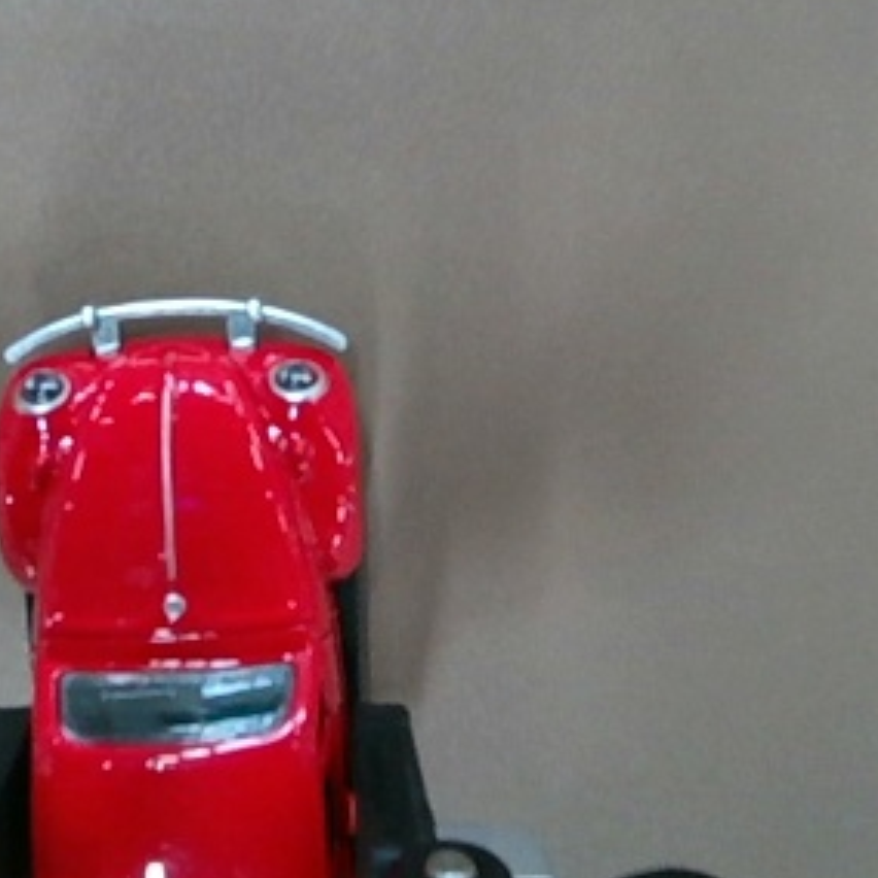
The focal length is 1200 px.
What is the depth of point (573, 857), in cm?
16.9
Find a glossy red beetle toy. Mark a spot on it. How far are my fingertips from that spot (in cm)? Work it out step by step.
Where the fingertips would meet: pixel (197, 772), depth ≈ 16.4 cm
Glossy red beetle toy: pixel (177, 474), depth ≈ 13.2 cm
Ahead = object depth - fingertip depth = 13.2 - 16.4 = -3.2 cm
Right of the fingertips ≈ 0.0 cm
Down from the fingertips ≈ -4.5 cm
Total distance = sqrt(ahead^2 + right^2 + down^2) = sqrt((-3.2)^2 + 0.0^2 + (-4.5)^2) = 5.5 cm
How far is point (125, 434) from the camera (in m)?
0.13
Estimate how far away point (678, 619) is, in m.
0.16
